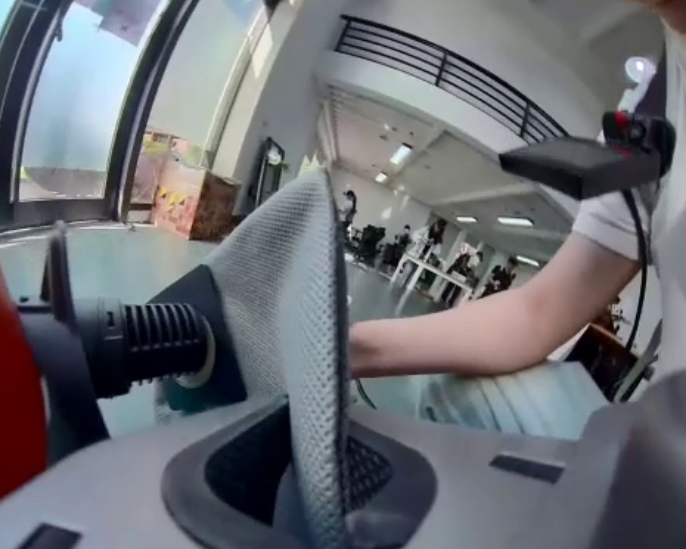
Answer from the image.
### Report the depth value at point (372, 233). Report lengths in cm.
583.1 centimetres

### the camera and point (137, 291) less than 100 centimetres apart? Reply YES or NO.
YES

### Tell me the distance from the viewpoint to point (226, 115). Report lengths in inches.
65.2 inches

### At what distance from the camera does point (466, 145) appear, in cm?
313.3 centimetres

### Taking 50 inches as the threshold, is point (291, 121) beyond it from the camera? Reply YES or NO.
YES

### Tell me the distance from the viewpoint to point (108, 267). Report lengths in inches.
22.4 inches

